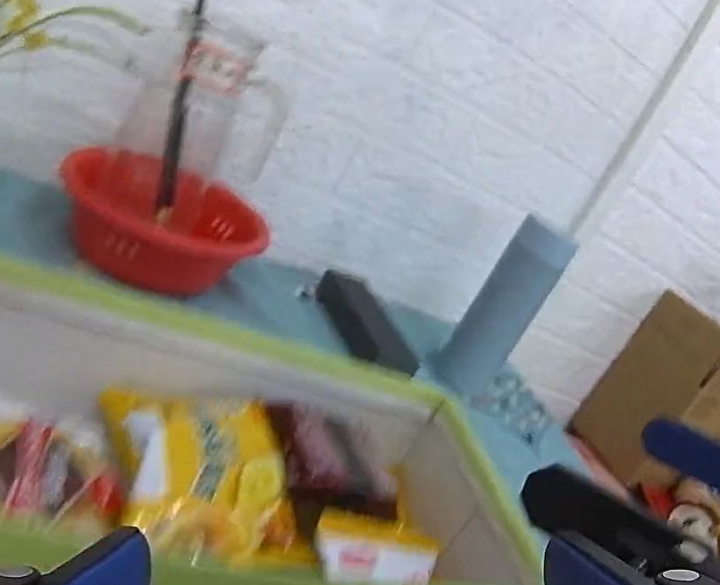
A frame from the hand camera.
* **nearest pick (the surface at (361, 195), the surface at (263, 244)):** The surface at (263, 244).
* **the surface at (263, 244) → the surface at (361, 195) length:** 7.2 inches.
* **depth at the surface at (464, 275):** 31.2 inches.
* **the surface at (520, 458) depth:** 23.2 inches.
